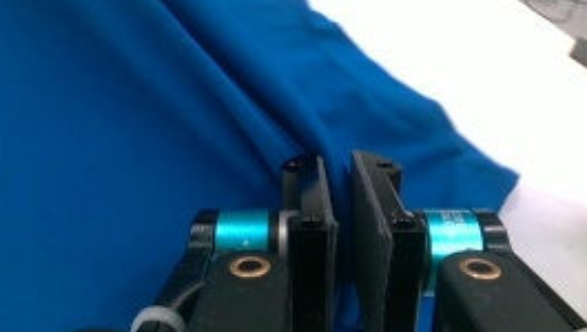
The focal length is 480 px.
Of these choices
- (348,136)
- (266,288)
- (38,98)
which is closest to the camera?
(266,288)

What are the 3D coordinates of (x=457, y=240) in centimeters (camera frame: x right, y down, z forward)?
(3.0, 1.4, 8.7)

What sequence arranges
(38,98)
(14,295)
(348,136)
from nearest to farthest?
(14,295), (38,98), (348,136)

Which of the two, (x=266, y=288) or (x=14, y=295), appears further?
(x=14, y=295)

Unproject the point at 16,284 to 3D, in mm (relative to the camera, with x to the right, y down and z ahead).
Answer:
(-79, 34, 136)

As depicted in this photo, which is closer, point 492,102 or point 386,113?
point 386,113

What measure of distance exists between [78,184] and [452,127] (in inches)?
7.14

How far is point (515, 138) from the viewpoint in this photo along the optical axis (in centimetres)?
28.4

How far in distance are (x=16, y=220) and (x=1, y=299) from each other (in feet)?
0.09

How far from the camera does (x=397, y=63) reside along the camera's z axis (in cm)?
29.2

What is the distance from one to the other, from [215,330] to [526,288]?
44mm

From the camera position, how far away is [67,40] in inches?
6.07

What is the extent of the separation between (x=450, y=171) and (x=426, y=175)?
15mm

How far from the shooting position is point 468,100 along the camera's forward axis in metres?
0.29

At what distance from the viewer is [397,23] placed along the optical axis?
32.3 centimetres

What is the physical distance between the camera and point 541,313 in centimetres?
6.2

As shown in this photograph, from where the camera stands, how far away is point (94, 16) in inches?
5.95

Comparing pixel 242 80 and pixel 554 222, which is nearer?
pixel 242 80

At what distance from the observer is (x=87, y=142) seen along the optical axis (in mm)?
159

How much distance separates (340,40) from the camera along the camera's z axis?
26.6 centimetres

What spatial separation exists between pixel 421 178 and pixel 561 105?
16.4 cm

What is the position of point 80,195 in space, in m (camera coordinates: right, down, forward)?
(-0.070, 0.010, 0.158)

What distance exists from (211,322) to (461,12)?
359mm
